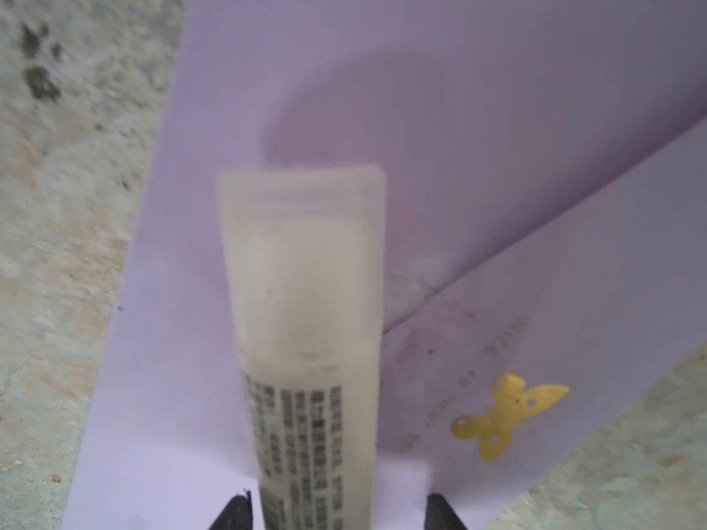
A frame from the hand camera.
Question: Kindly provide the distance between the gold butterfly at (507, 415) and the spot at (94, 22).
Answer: approximately 10.9 centimeters

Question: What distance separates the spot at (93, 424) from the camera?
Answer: approximately 9.3 centimeters

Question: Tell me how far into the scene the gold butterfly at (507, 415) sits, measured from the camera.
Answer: approximately 8.3 centimeters

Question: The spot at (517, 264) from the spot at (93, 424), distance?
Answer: approximately 11.5 centimeters

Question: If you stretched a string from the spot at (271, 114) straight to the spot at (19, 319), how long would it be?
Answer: approximately 8.0 centimeters

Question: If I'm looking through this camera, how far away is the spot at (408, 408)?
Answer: approximately 8.3 centimeters

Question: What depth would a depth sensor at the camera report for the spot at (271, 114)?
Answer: approximately 6.7 centimeters

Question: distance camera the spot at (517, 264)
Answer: approximately 7.2 centimeters

